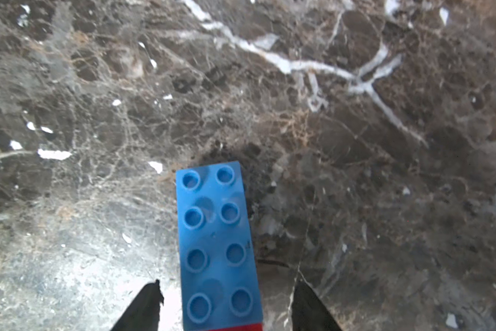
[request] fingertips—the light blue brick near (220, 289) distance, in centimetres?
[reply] About 0.8 centimetres
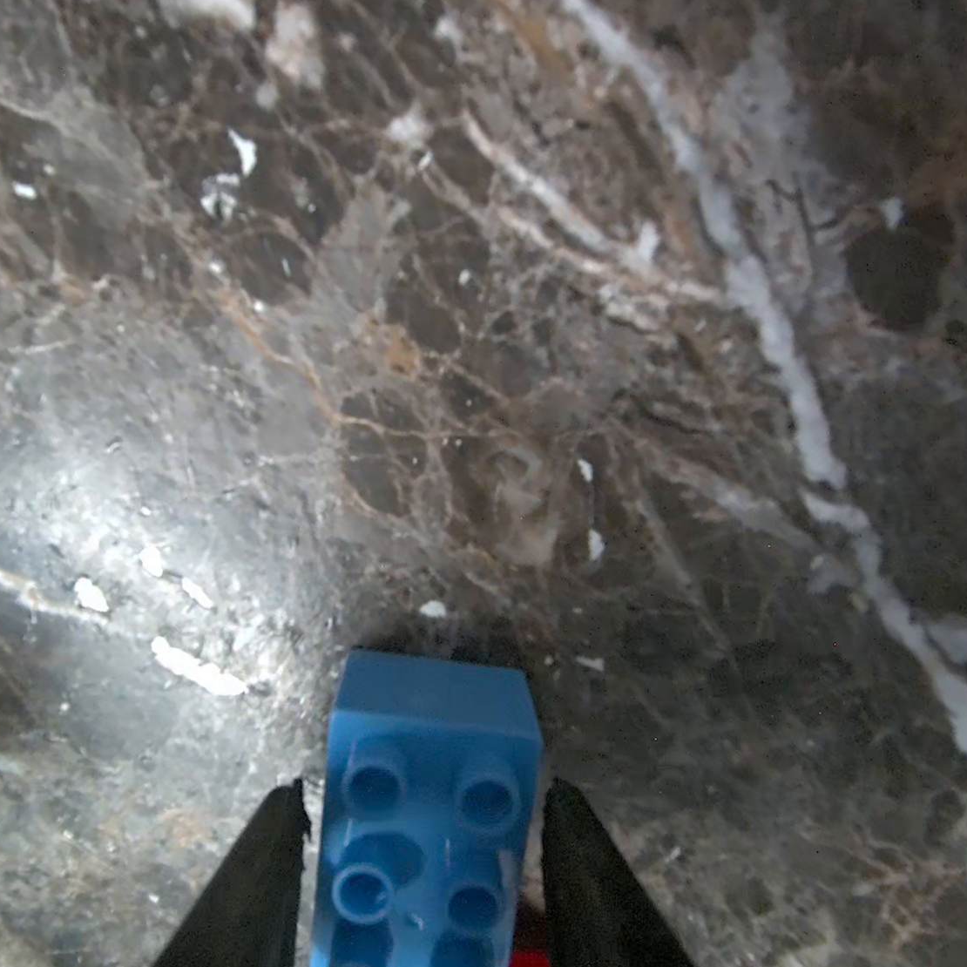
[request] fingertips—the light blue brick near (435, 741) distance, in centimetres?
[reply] About 1.8 centimetres
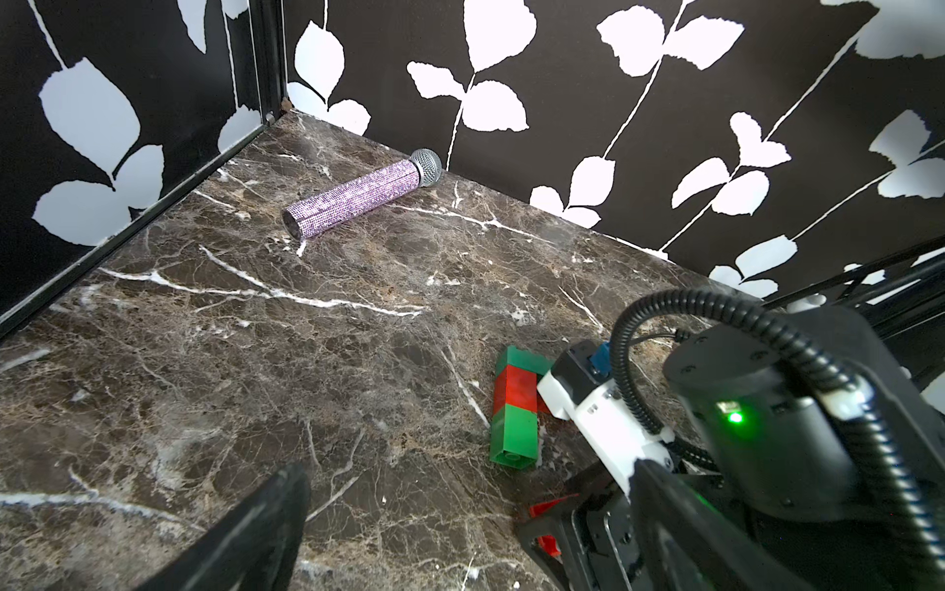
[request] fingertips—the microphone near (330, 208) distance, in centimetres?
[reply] About 34.0 centimetres
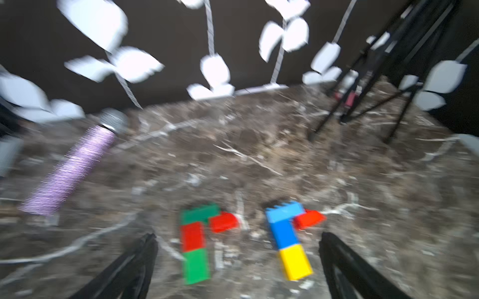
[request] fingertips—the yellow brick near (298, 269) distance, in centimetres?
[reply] About 22.4 centimetres
